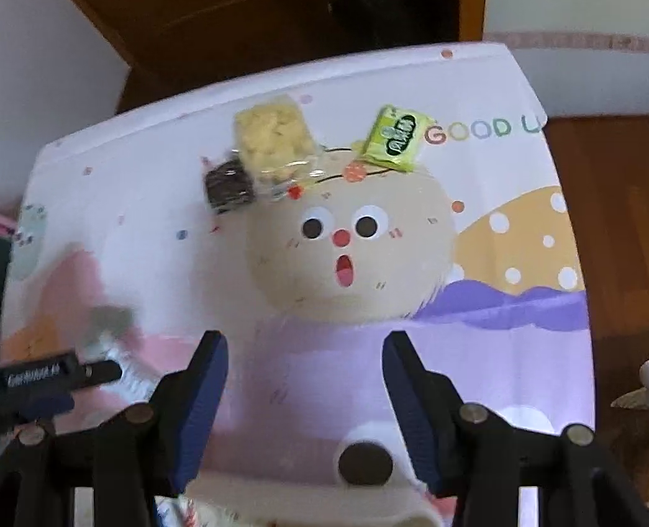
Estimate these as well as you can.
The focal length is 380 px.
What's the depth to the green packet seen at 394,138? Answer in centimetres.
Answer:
Approximately 30.0 cm
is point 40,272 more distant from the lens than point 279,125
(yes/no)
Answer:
Yes
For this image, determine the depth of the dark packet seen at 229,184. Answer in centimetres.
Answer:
Approximately 32.5 cm
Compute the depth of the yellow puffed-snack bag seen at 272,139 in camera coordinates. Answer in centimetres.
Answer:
Approximately 31.6 cm
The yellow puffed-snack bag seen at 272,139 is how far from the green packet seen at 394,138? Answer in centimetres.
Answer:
Approximately 10.4 cm
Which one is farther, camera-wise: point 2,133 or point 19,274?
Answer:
Point 2,133
